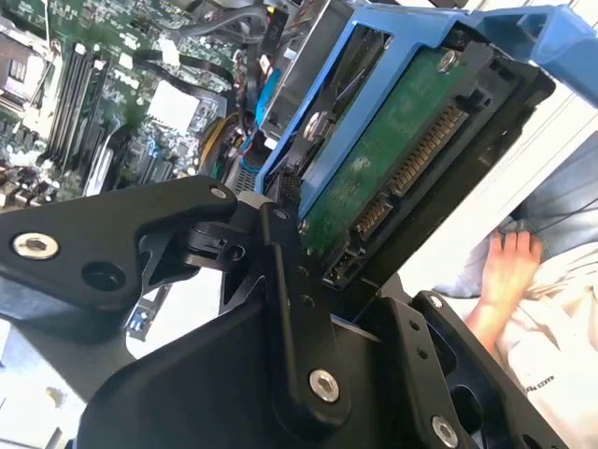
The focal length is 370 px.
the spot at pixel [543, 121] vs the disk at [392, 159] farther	The spot at pixel [543, 121].
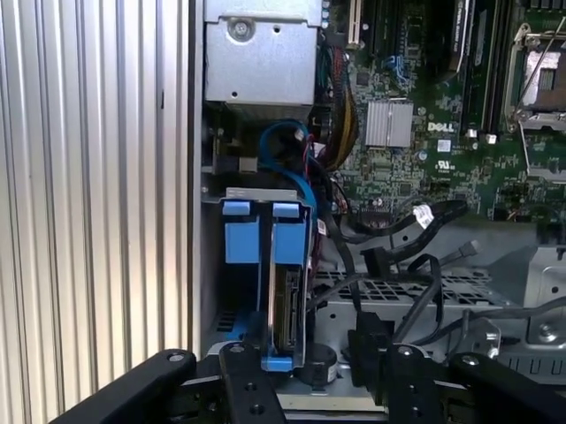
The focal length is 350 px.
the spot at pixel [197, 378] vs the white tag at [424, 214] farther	The white tag at [424, 214].
